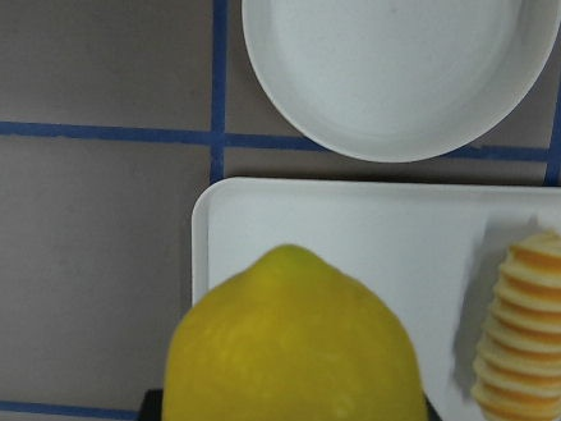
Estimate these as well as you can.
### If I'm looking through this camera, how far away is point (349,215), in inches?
about 17.4 in

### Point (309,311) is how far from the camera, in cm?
about 13.1 cm

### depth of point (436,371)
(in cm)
about 47.8 cm

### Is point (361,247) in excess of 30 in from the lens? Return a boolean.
false

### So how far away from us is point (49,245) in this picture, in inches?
about 17.8 in

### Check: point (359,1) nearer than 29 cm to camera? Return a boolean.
false

